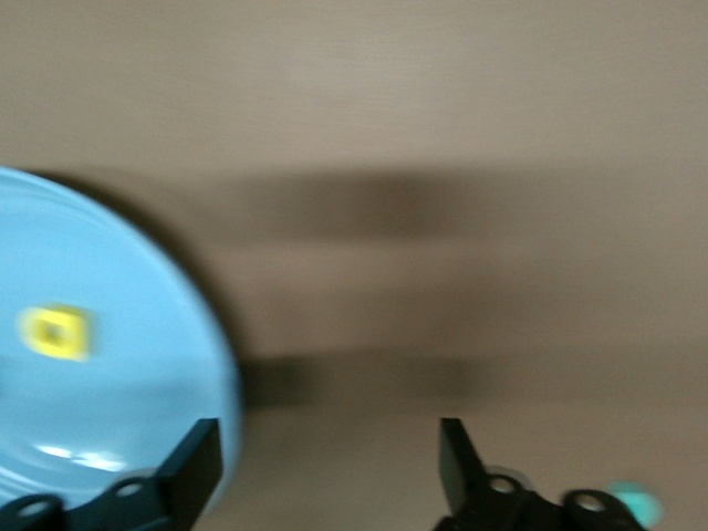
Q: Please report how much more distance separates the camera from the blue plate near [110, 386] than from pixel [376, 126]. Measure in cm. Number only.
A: 3.6
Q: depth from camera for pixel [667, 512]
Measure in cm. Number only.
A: 22.2
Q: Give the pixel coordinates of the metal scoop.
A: no metal scoop in this image
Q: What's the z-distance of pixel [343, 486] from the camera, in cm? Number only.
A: 22.8
